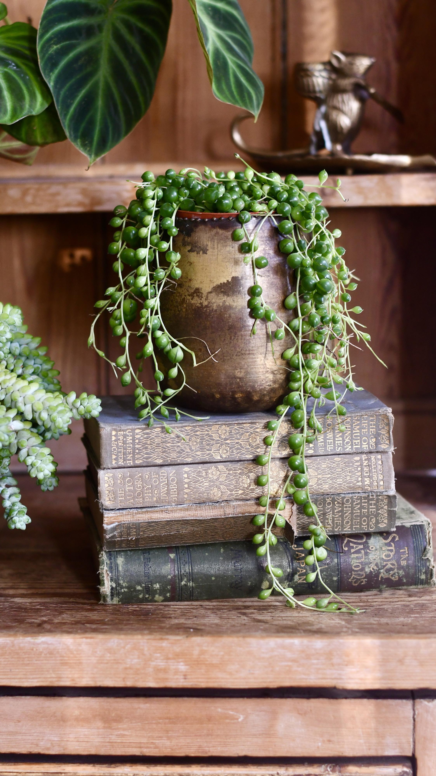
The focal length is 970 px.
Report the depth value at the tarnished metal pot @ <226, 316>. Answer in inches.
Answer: ~25.6 inches
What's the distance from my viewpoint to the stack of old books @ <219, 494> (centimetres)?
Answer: ~65.7 centimetres
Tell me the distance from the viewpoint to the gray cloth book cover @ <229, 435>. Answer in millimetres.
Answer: ~655 millimetres
